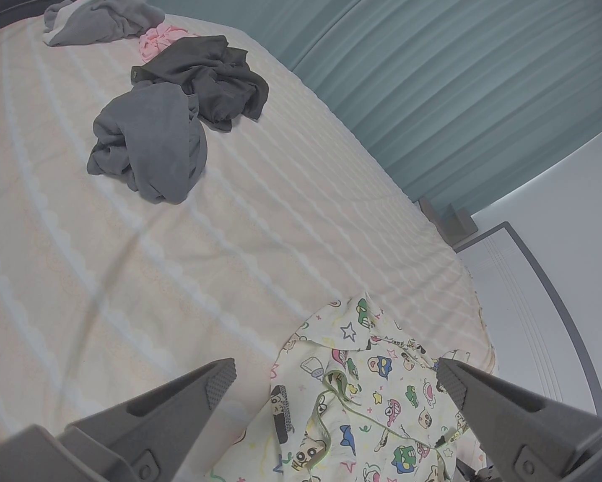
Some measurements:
* **distance camera to the surface at (x=346, y=144):** 0.92 meters.
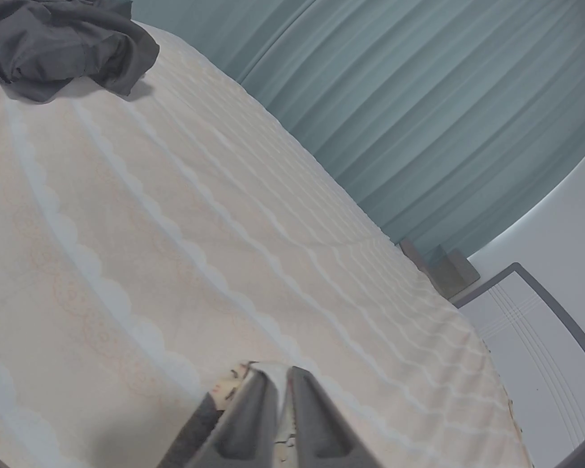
* **distance camera to the surface at (x=279, y=69):** 1.12 meters.
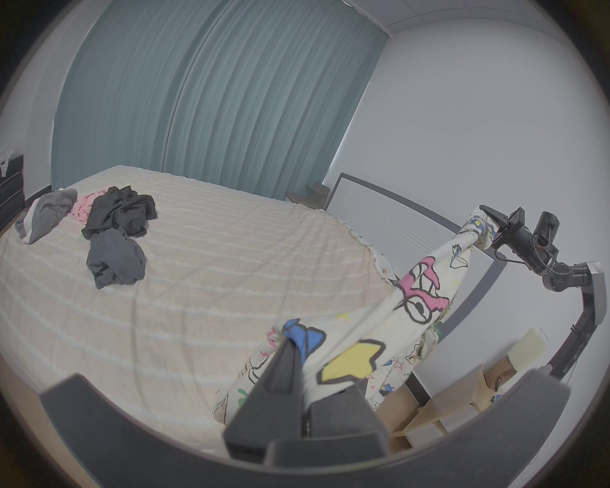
* **distance camera to the surface at (x=295, y=205):** 1.42 meters.
